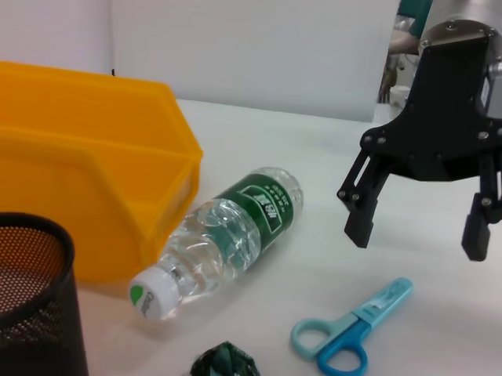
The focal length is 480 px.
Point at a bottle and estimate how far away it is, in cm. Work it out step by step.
Pixel: (227, 236)
Opposite edges: (187, 215), (244, 271)
Size in pixels = √((244 - 187)² + (271 - 215)²) = 80 px
True size ≈ 6.1 cm
Distance from the camera = focal length × true size / size in pixels = 480 × 6.1 / 80 = 36.6 cm
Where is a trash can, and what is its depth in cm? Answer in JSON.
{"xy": [87, 189], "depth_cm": 30.8}
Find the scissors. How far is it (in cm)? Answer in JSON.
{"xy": [344, 337], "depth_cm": 32.4}
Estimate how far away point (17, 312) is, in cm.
19.7
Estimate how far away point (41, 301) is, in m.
0.206
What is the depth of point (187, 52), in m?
0.699
